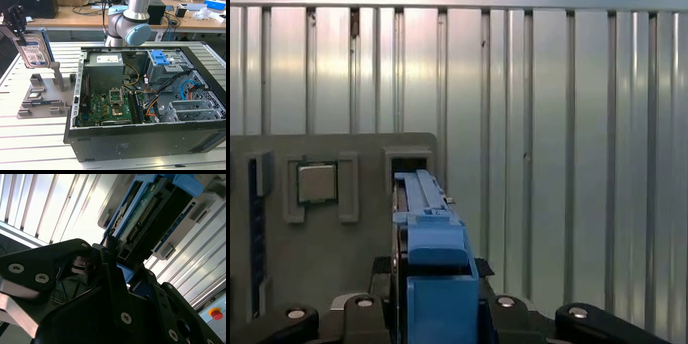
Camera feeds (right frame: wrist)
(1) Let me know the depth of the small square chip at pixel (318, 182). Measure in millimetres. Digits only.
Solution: 346
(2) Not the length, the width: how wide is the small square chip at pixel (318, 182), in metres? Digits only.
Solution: 0.033
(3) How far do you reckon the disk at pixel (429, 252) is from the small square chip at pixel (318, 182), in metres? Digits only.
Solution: 0.240
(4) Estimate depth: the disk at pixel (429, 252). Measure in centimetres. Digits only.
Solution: 12.1
